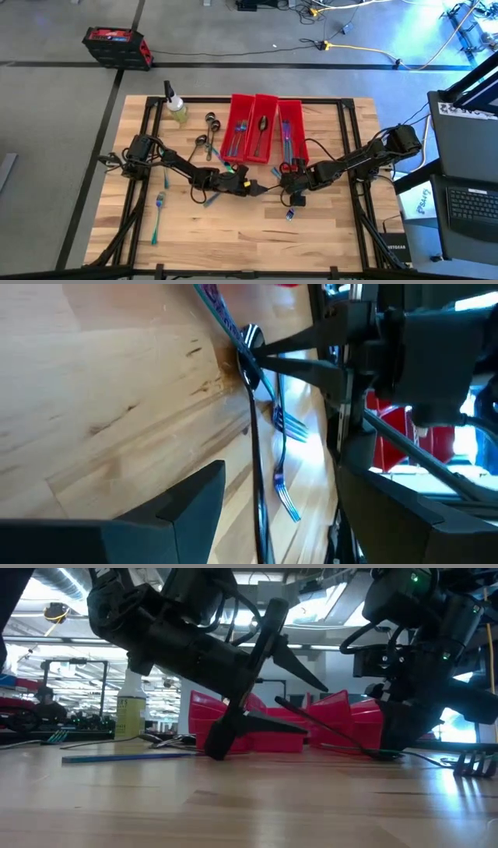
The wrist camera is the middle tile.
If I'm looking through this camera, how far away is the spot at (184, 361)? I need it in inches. Close to 5.2 inches.
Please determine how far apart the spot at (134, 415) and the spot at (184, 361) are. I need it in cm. Best guess: 4.3 centimetres.
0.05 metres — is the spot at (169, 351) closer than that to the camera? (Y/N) N
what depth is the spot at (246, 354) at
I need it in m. It's about 0.185 metres away.
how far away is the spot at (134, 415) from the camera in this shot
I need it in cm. Around 10.4 centimetres.
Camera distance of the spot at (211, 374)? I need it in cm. Its depth is about 15.4 centimetres.
